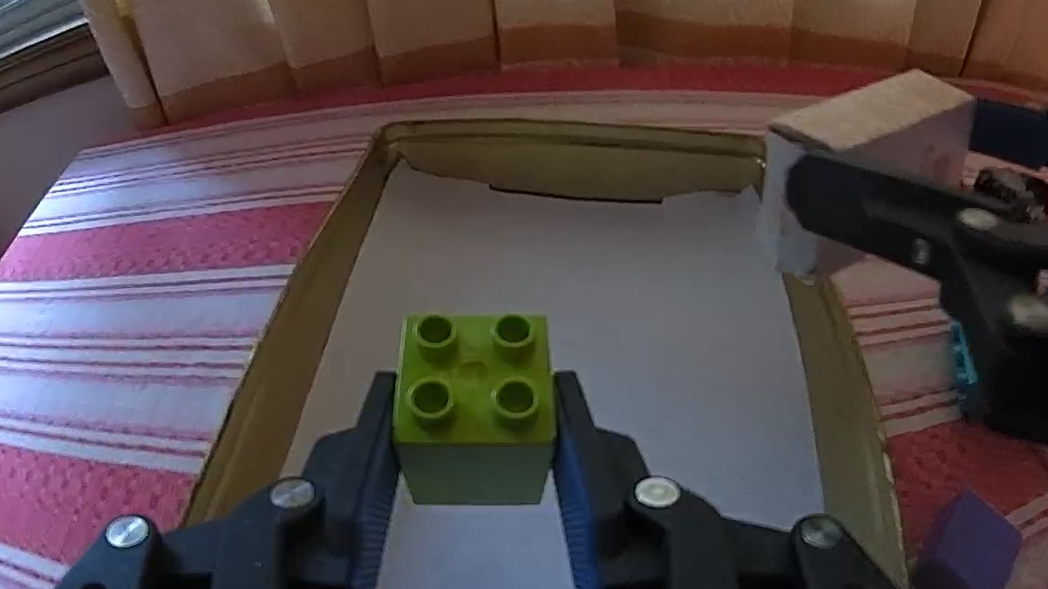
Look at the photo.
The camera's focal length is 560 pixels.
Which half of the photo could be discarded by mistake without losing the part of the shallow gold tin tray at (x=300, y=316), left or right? right
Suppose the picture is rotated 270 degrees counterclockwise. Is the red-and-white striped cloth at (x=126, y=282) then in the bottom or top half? top
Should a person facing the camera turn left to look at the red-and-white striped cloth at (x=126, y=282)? no
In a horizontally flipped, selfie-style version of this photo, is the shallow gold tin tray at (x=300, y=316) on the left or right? right
